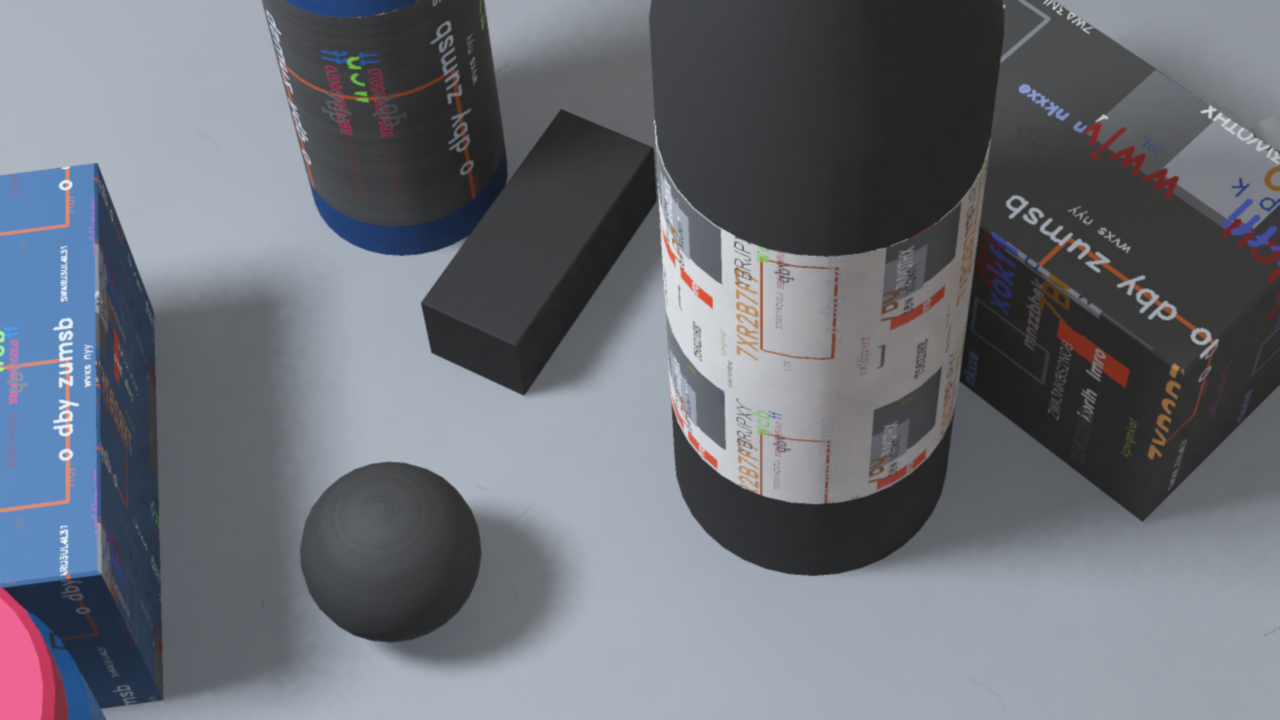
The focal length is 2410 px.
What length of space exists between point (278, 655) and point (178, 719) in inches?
1.22

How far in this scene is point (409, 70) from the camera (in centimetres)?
64.6

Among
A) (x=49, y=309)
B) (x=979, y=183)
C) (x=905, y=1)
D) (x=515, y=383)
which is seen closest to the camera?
(x=905, y=1)

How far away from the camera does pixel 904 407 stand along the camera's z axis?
0.590 meters

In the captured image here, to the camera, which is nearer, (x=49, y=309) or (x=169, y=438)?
(x=49, y=309)

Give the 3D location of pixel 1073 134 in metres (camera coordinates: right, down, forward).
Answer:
(0.114, -0.059, 0.633)

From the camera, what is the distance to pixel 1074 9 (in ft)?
2.478

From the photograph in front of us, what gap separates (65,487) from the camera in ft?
1.938

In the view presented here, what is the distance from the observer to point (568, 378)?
0.689 meters

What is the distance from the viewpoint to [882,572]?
651 mm

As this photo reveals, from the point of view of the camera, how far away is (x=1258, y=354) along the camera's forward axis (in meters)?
0.637

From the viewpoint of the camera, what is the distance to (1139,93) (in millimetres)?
640

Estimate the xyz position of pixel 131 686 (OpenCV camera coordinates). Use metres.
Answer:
(-0.133, 0.085, 0.629)

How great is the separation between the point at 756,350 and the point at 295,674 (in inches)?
6.56

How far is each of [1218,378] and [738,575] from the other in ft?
0.451

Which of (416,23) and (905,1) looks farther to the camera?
(416,23)

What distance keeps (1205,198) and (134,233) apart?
1.033 feet

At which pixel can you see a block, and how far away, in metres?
(540, 251), 0.680 metres
